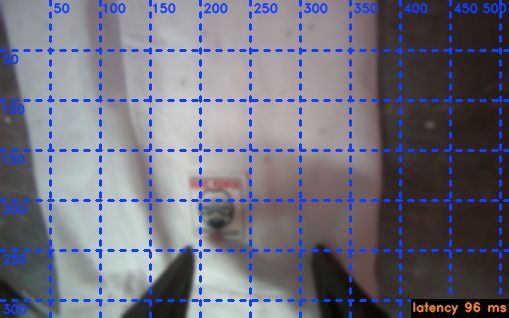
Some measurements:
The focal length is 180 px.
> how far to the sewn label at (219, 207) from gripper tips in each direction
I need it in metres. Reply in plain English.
Move 0.017m to the left, 0.017m up and 0.017m forward.
